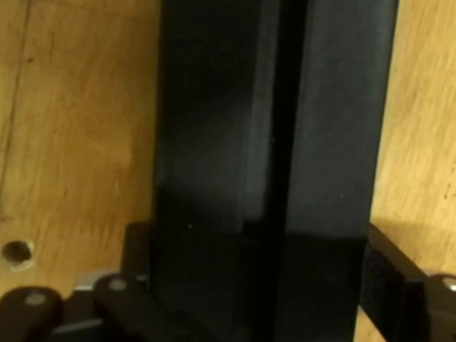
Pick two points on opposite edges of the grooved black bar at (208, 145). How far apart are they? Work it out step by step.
True size ≈ 2.5 cm
Edges: (157, 144), (247, 147)
Size in pixels = √((247 - 157)² + (147 - 144)²) = 90 px
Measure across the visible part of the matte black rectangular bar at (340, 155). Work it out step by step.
True size ≈ 2.4 cm
Edges: (292, 152), (376, 158)
Size in pixels = √((376 - 292)² + (158 - 152)²) = 84 px
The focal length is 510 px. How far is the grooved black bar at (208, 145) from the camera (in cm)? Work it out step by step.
Distance from the camera = focal length × true size / size in pixels = 510 × 2.5 / 90 = 14.2 cm
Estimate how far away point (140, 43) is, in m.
0.155
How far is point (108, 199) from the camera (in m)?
0.164
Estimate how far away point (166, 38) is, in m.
0.133
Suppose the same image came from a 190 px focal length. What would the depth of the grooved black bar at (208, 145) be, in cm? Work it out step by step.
Distance from the camera = focal length × true size / size in pixels = 190 × 2.5 / 90 = 5.3 cm
